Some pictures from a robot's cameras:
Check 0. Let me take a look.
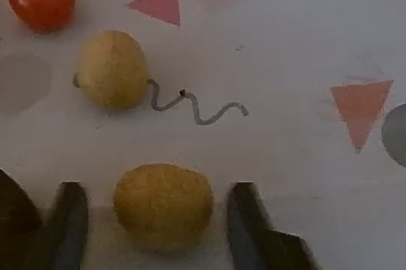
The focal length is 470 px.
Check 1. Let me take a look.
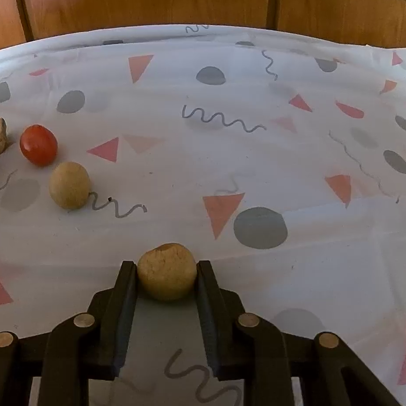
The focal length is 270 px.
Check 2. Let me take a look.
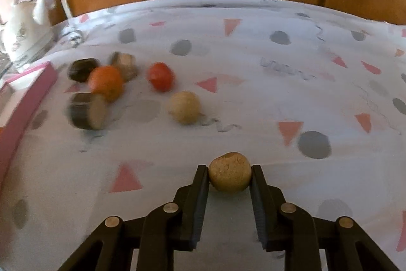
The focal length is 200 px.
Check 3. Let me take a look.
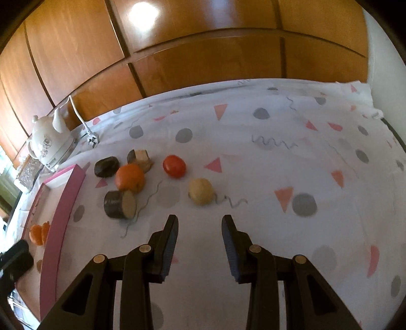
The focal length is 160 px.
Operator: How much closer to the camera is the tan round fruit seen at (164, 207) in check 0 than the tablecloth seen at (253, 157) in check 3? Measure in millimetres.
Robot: 71 millimetres
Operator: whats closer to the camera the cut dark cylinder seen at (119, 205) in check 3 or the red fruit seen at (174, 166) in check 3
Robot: The cut dark cylinder
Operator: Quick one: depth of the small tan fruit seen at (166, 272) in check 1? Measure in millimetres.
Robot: 107 millimetres
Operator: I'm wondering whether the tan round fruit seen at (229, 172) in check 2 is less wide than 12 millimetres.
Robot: No
